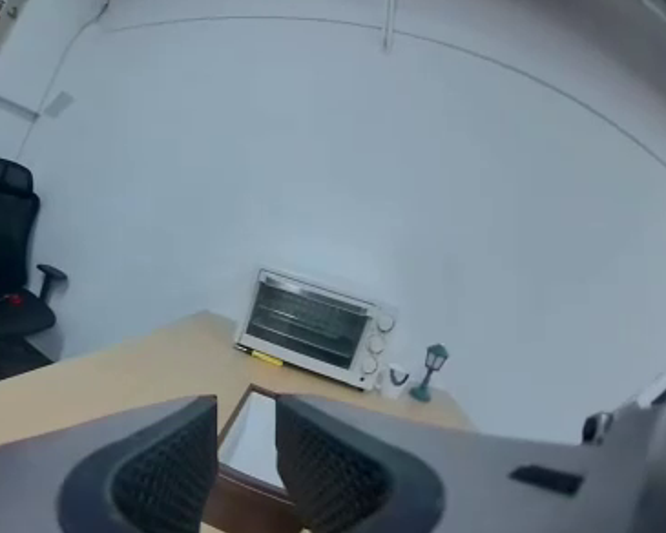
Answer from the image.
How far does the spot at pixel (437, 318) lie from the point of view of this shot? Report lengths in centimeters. It's about 102.9 cm away.
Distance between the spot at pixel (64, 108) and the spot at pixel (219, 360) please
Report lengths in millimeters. Best guess: 1744 mm.
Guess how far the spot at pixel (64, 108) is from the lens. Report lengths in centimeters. Roughly 95.3 cm.
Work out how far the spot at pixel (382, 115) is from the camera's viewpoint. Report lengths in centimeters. It's about 101.8 cm away.
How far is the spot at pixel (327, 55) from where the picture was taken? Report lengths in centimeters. 101.4 cm or so.
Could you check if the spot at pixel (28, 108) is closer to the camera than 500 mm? No
